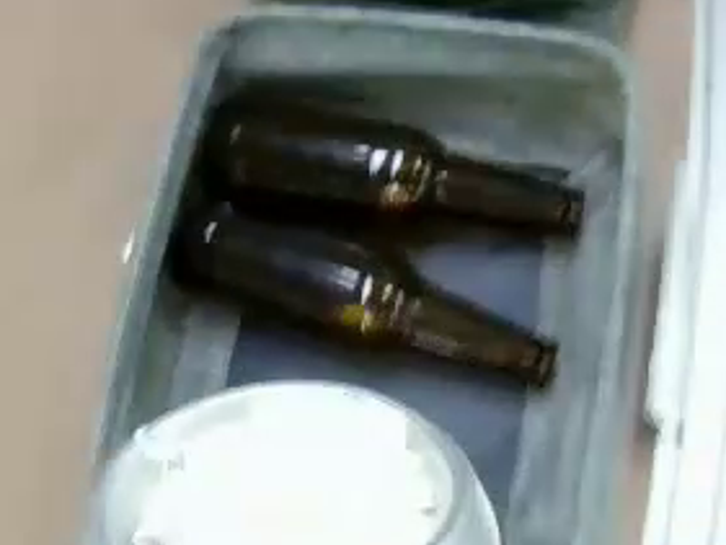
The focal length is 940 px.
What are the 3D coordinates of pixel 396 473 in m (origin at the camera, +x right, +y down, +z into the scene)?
(0.004, 0.023, 0.105)

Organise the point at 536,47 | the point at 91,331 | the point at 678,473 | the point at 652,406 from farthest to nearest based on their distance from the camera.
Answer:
1. the point at 678,473
2. the point at 91,331
3. the point at 536,47
4. the point at 652,406

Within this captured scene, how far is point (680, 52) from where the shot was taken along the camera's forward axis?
0.525 meters

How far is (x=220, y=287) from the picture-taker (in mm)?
472

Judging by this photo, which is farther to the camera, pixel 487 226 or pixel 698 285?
pixel 698 285

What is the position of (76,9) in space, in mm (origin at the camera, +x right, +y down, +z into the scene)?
(-183, -177, 580)

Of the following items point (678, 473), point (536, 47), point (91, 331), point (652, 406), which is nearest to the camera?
point (652, 406)

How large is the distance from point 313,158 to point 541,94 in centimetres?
12.4

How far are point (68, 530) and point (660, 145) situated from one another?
387 millimetres

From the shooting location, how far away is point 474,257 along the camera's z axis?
19.44 inches

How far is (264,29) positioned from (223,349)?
6.67 inches

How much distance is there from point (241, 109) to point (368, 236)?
0.094 metres

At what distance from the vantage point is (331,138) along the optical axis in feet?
1.544

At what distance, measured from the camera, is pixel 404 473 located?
0.105 metres

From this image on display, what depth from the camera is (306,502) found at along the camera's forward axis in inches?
4.04

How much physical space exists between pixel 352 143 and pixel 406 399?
0.433 feet

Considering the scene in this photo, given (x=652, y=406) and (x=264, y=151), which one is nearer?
(x=652, y=406)

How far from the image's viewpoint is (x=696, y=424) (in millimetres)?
583

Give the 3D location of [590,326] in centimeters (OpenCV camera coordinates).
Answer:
(11.5, 2.5, 46.7)

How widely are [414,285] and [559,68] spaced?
0.131 meters

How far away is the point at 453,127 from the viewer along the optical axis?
0.512 meters

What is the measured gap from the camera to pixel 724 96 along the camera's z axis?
0.661 meters

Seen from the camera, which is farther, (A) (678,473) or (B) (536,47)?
(A) (678,473)
